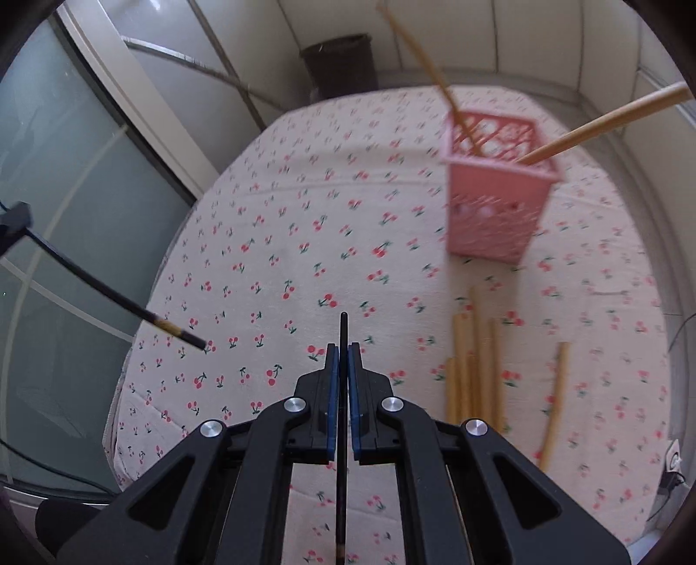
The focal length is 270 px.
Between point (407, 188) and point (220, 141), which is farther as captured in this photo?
point (220, 141)

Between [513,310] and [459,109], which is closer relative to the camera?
[459,109]

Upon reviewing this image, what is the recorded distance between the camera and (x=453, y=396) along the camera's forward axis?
0.162 metres

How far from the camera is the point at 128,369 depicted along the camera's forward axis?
0.257 meters

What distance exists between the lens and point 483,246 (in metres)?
0.188

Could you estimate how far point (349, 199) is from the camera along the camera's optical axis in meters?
0.274

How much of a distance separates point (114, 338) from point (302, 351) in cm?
28.7

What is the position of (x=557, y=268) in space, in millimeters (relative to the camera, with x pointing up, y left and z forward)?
(16, -187, 178)

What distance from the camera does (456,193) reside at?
15.1 cm

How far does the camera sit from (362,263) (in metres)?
0.234

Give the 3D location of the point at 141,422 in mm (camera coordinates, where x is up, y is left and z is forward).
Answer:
(-158, 236, 217)

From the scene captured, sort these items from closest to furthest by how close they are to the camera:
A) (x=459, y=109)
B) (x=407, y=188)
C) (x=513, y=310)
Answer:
(x=459, y=109)
(x=513, y=310)
(x=407, y=188)

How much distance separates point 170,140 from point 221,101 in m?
0.320

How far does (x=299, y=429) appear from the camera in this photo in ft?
0.215

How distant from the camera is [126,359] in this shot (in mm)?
267

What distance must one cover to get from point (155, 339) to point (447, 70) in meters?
1.258

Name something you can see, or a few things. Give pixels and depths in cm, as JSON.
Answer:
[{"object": "pink lattice basket", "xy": [496, 208], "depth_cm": 14.8}, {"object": "cherry-print worktop", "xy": [283, 217], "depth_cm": 29.1}]

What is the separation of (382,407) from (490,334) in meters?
0.144
